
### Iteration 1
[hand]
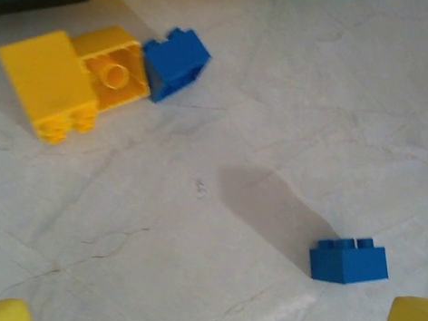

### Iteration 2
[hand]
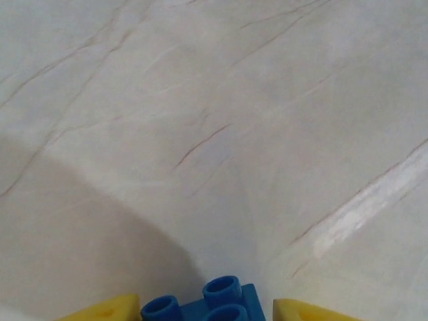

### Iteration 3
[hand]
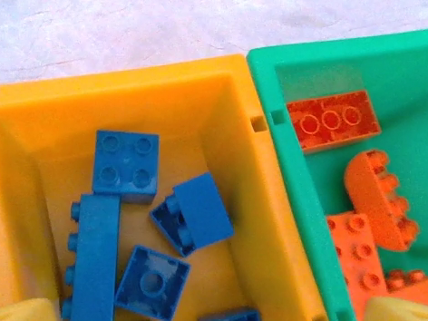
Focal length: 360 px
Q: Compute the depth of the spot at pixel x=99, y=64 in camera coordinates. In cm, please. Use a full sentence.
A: By my estimate, the spot at pixel x=99, y=64 is 23.1cm from the camera.
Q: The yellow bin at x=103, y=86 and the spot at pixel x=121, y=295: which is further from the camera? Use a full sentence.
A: Of the yellow bin at x=103, y=86 and the spot at pixel x=121, y=295, the camera is farther from the spot at pixel x=121, y=295.
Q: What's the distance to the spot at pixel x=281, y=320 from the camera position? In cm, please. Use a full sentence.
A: The estimated depth of the spot at pixel x=281, y=320 from the camera is 16.4cm.
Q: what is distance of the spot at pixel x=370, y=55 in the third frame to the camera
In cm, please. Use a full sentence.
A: The range from the camera to the spot at pixel x=370, y=55 in the third frame is 18.5cm.
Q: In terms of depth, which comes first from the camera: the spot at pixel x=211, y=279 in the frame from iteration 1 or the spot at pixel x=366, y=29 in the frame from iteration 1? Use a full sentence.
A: The nearer to the camera, of the spot at pixel x=211, y=279 in the frame from iteration 1 and the spot at pixel x=366, y=29 in the frame from iteration 1, is the spot at pixel x=211, y=279 in the frame from iteration 1.
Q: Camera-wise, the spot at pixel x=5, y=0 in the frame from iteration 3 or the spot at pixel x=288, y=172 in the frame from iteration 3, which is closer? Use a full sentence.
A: Measured from the camera, the closer of the spot at pixel x=5, y=0 in the frame from iteration 3 and the spot at pixel x=288, y=172 in the frame from iteration 3 is the spot at pixel x=288, y=172 in the frame from iteration 3.
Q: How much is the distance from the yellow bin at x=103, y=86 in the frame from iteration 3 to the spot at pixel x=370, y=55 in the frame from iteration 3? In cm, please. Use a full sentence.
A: distance from the yellow bin at x=103, y=86 in the frame from iteration 3 to the spot at pixel x=370, y=55 in the frame from iteration 3 is roughly 13.2cm
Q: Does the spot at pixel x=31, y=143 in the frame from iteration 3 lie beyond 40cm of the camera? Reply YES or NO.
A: NO
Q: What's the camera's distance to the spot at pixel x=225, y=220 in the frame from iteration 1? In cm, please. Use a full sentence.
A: The distance between the camera and the spot at pixel x=225, y=220 in the frame from iteration 1 comes out to 21.1cm.
